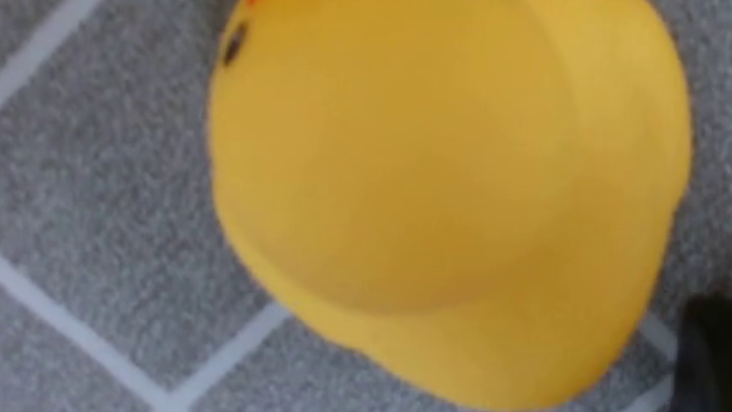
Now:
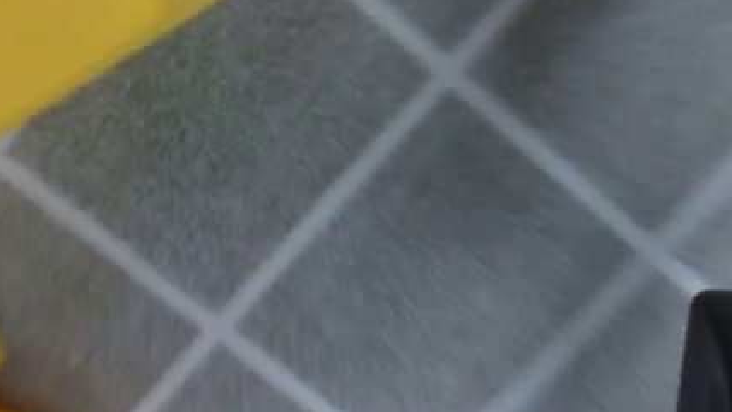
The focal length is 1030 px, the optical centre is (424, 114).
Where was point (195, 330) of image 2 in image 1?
out of view
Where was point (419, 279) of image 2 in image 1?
out of view
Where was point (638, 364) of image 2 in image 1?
out of view
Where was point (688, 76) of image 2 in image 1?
out of view
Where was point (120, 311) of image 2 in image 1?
out of view
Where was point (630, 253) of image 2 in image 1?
out of view
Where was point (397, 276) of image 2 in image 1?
out of view
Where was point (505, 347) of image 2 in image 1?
out of view
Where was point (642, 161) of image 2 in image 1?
out of view
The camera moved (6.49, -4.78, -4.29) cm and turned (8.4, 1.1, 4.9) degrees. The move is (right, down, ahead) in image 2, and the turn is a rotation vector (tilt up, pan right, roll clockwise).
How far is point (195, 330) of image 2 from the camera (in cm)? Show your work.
Same point in image 1: out of view, so can't triangulate
Depth by eye ≈ 15.1 cm
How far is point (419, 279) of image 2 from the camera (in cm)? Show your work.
Same point in image 1: out of view, so can't triangulate
Depth by eye ≈ 14.9 cm
